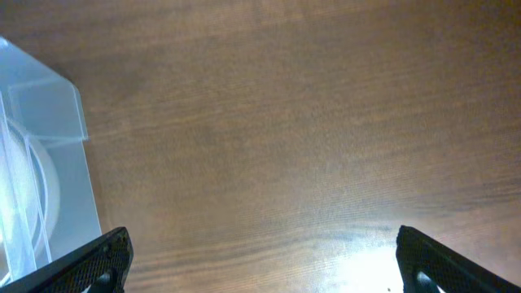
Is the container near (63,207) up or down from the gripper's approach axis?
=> down
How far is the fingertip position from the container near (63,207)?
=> 11.2 inches
